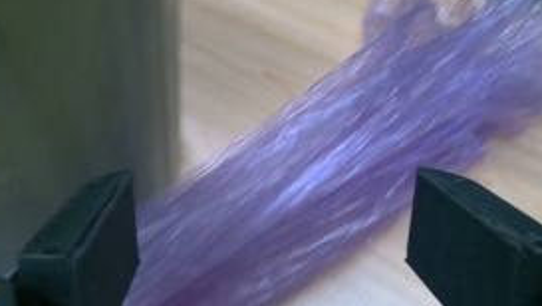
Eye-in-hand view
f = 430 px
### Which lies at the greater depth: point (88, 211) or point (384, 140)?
point (384, 140)

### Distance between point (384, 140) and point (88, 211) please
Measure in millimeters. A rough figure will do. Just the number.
180

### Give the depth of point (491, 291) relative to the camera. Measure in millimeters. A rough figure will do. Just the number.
75

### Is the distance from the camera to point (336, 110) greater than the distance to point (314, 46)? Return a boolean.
false

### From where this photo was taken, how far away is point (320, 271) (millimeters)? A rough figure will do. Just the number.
187

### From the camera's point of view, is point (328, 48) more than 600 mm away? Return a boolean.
false

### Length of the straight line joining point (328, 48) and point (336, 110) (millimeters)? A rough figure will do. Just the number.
70

